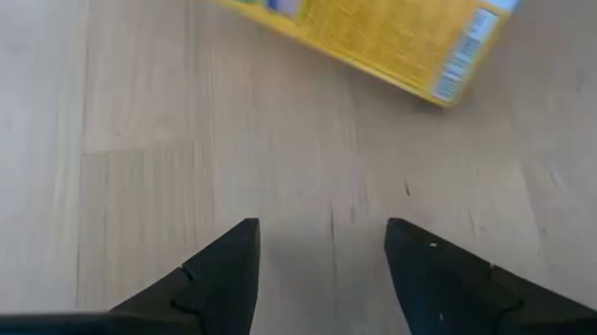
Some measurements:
Looking through the camera, the box at (x=388, y=12) is about 10.1 centimeters away.
Measured from the camera, the closer of the spot at (x=227, y=249) and the spot at (x=434, y=90) is the spot at (x=227, y=249).
Measured point to point, the box at (x=388, y=12) and the spot at (x=155, y=278) are 10.2 centimeters apart.
